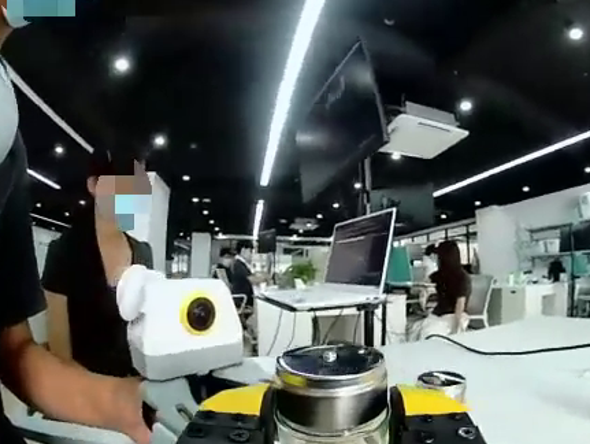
the laptop at pixel x=355, y=258 observed depth = 0.87 meters
straight-line distance the laptop at pixel x=355, y=258 to the spot at x=290, y=29 = 2.26 meters
depth of the spot at x=481, y=314 = 1.88 meters
camera range to the spot at x=440, y=355 = 0.50 meters
the spot at x=226, y=211 behind the spot at x=319, y=396 (depth) = 6.37 meters
further back: the spot at x=162, y=74 or the spot at x=290, y=29 = the spot at x=162, y=74
